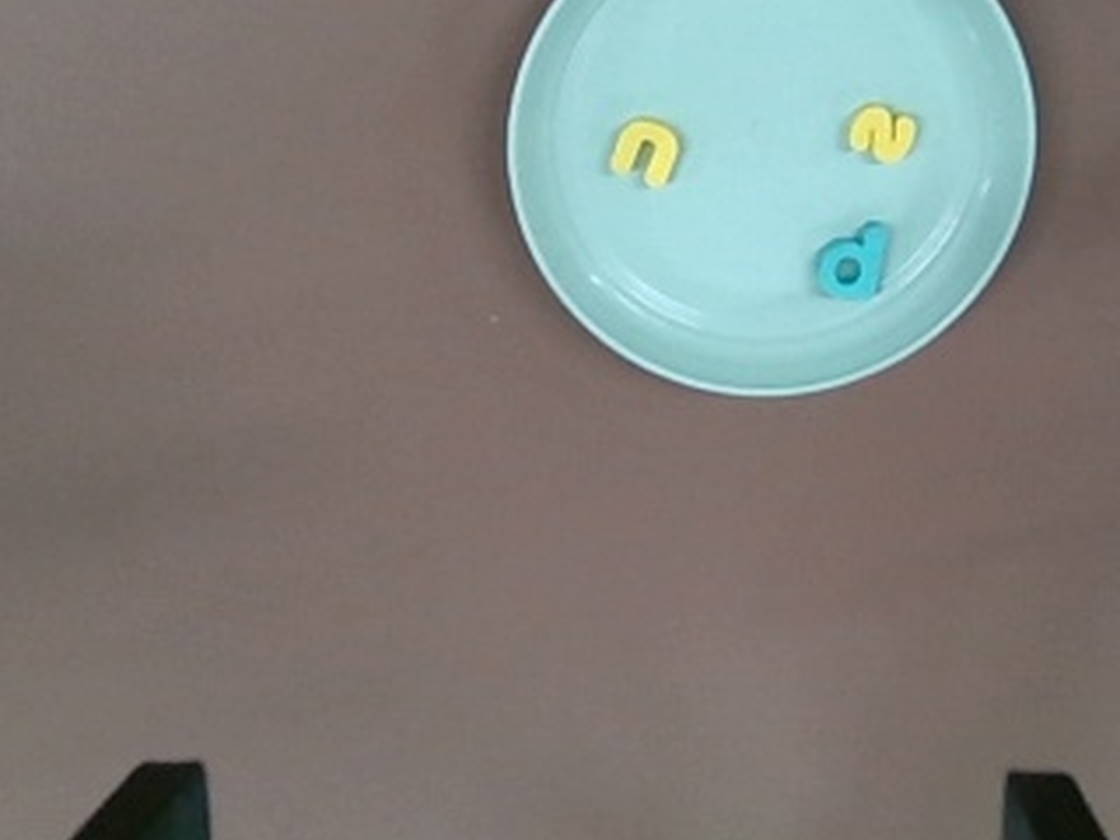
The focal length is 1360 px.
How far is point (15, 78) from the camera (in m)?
0.515
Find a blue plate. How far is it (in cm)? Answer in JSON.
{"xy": [775, 96], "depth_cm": 52.1}
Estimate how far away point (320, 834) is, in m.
0.655
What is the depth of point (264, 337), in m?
0.557
